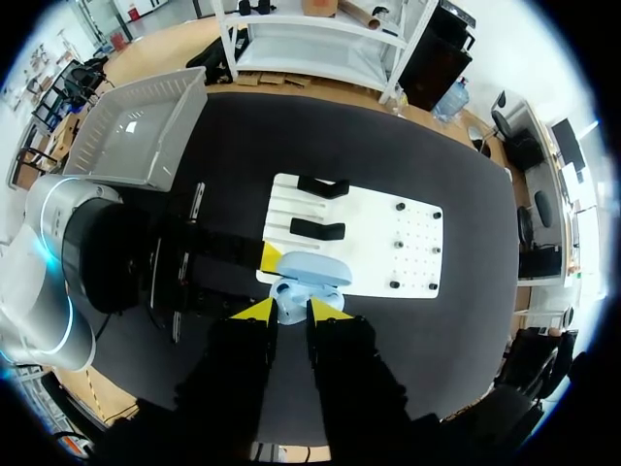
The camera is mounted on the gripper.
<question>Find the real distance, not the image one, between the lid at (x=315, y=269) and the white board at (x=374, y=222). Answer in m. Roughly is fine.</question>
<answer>~0.20 meters</answer>
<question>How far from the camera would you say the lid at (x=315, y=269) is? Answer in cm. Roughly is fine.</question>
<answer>About 12 centimeters.</answer>
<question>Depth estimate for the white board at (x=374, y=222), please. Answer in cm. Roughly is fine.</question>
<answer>It's roughly 29 centimeters from the lens.</answer>
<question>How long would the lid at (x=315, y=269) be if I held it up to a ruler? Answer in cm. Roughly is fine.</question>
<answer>Best guess, 4 centimeters.</answer>
